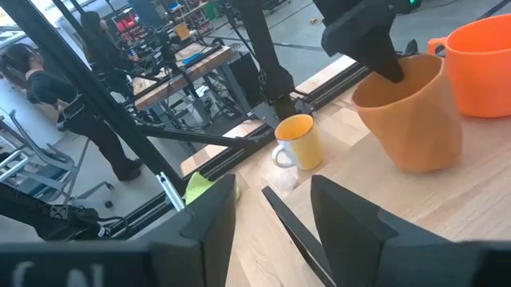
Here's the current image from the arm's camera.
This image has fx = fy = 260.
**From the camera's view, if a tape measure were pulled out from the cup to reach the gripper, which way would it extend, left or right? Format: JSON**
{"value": "left"}

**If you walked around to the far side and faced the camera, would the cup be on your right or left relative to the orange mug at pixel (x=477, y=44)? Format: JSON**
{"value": "right"}

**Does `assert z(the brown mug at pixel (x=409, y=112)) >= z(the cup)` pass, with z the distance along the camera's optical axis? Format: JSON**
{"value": "no"}

